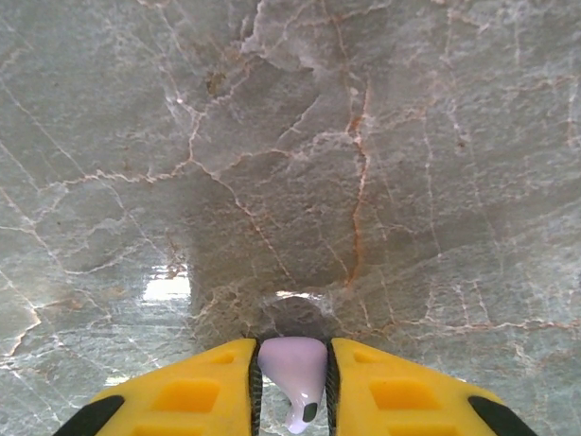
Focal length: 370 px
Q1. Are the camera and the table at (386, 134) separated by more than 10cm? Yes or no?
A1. no

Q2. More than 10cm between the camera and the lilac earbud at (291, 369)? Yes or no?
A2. no

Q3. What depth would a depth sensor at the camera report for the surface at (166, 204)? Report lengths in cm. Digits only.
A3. 7.7

